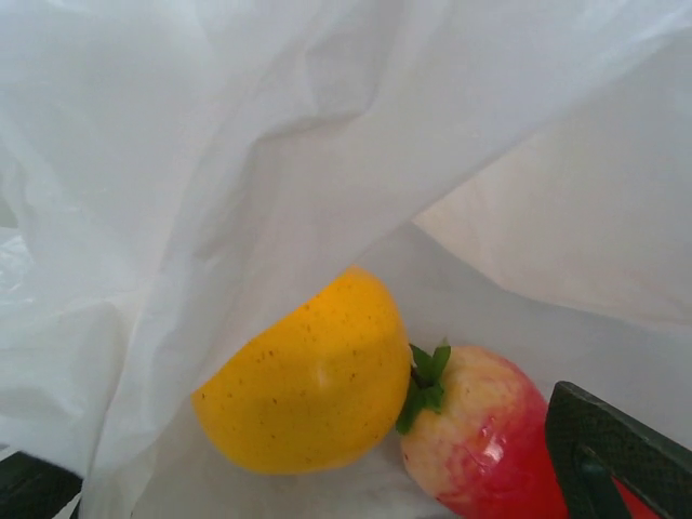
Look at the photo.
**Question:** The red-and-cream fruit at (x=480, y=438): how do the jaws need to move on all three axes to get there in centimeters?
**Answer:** Right 4.6 cm / down 4.8 cm / forward 3.2 cm.

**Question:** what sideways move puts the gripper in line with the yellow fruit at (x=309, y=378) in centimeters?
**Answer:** Left 1.2 cm.

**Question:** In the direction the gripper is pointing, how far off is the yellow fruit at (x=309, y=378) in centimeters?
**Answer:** 3.0 cm.

